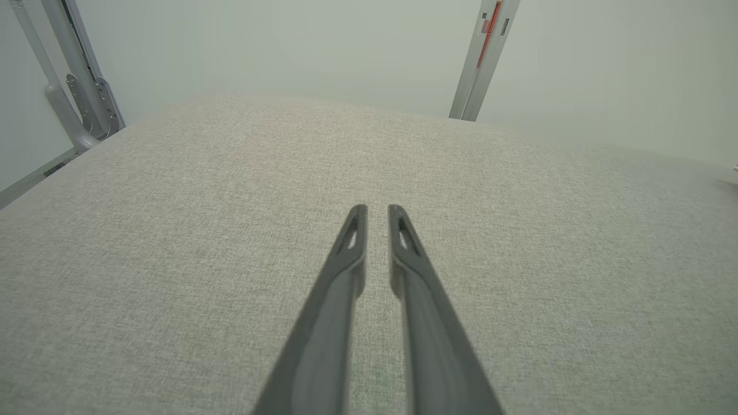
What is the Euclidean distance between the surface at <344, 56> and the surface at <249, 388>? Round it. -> Just about 0.70 m.
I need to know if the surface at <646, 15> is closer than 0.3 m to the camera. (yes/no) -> No
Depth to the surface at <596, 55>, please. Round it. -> It's 0.63 m away.
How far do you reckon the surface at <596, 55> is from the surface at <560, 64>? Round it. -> Just about 0.08 m.
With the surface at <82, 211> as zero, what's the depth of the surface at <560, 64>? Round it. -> The surface at <560, 64> is 0.44 m farther back.
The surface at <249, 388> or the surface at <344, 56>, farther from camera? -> Probably the surface at <344, 56>.
